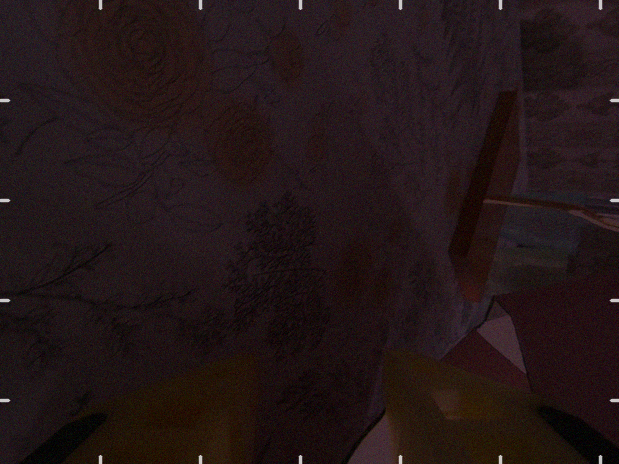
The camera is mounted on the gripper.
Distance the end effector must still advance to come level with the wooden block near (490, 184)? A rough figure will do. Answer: 11 in.
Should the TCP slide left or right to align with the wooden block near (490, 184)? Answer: Right.
